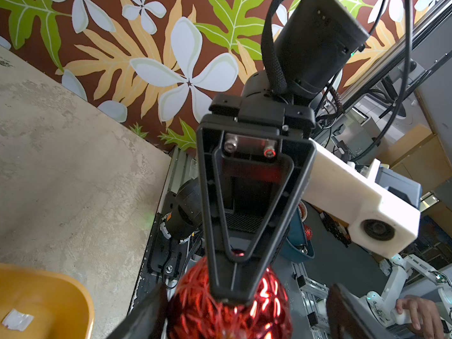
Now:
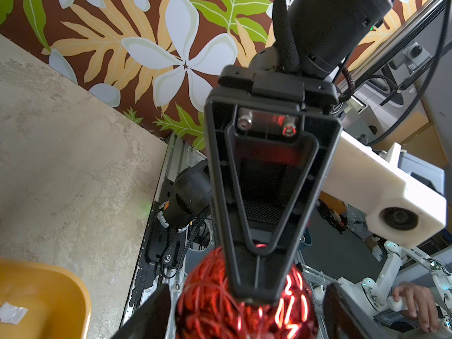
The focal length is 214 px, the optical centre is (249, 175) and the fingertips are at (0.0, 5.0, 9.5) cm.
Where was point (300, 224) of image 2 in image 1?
[273, 235]
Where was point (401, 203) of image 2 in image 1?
[376, 216]
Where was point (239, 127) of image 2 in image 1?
[226, 150]
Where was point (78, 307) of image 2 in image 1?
[82, 315]
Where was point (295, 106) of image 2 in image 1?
[275, 130]
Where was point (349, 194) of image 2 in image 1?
[333, 206]
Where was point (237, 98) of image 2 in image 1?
[224, 124]
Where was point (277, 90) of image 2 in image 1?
[260, 116]
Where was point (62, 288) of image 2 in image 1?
[67, 295]
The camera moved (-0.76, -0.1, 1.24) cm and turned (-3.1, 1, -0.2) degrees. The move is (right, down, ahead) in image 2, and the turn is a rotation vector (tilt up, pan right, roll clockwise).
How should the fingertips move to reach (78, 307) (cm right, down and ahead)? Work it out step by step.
Match in image 1: (82, 315)
Lens distortion: small
With the camera's turn undone = (82, 315) rotated by (3.1, -1, 0.2) degrees = (81, 300)
Shift in y = 300 - 307 = -7 px, too small to triangulate
Depth ≈ 23.5 cm
Right of the camera ≈ -18.8 cm
Down from the camera ≈ 13.6 cm
Offset = (right, down, depth) - fingertips = (-18.8, 13.6, 23.5) - (0.0, 5.0, 9.5) = (-18.8, 8.6, 14.0) cm
Is that point where the fingertips would close? no
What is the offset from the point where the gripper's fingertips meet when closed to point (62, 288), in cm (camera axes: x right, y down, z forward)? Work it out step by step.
Match in image 1: (67, 295)
Lens distortion: small
With the camera's turn undone = (67, 295) rotated by (3.1, -1, 0.2) degrees = (65, 281)
Shift in y = 281 - 288 = -7 px, too small to triangulate
Depth ≈ 23.6 cm
Right of the camera ≈ -20.7 cm
Down from the camera ≈ 11.6 cm
Offset = (right, down, depth) - fingertips = (-20.7, 11.6, 23.6) - (0.0, 5.0, 9.5) = (-20.7, 6.6, 14.1) cm
Is that point where the fingertips would close? no
